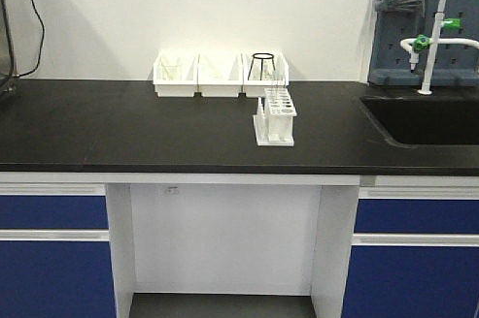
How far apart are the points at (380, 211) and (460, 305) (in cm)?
40.5
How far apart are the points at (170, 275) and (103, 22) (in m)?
0.99
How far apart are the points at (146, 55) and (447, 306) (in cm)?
133.1
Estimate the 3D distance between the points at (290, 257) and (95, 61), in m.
1.05
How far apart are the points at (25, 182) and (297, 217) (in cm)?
91.8
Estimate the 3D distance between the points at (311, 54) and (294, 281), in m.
0.86
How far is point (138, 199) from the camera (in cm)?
167.6
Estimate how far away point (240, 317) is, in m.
1.79
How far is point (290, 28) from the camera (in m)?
1.79
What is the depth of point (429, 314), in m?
1.43
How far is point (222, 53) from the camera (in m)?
1.81
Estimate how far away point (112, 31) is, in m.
1.81
